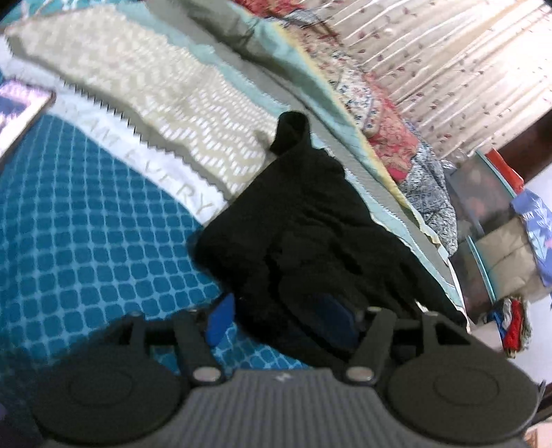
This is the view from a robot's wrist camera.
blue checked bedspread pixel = <85, 234>
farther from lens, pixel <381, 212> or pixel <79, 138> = pixel <381, 212>
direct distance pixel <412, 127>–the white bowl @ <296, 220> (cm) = Not visible.
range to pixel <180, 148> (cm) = 21.8
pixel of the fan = Not in frame.
